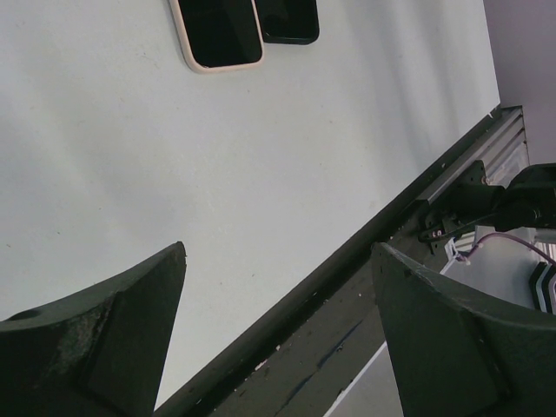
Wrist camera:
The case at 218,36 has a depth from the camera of 28.6 centimeters.
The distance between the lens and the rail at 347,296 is 41.2 centimeters.
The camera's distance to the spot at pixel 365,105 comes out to 41.4 centimeters.
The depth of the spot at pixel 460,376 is 7.6 centimeters.
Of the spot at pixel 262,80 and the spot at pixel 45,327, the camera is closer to the spot at pixel 45,327.
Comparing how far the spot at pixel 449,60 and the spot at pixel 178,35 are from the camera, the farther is the spot at pixel 449,60.
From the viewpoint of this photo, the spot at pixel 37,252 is 22.8 centimeters away.
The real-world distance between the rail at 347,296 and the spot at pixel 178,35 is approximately 32.8 centimeters.
